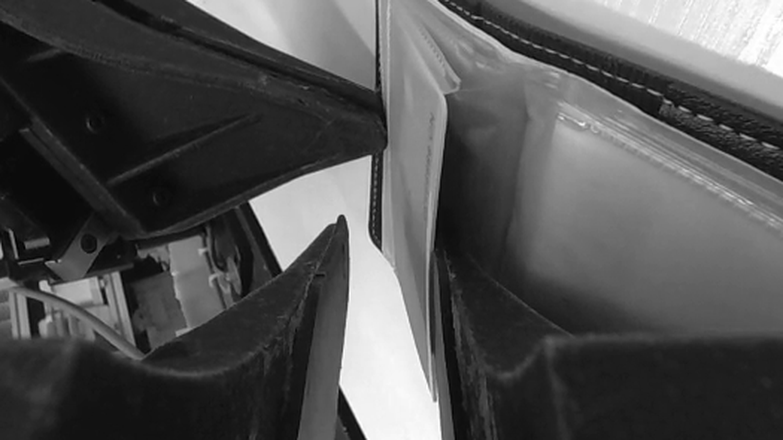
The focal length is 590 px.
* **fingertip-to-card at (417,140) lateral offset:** 0.7 centimetres to the right
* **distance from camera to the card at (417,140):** 13.9 centimetres
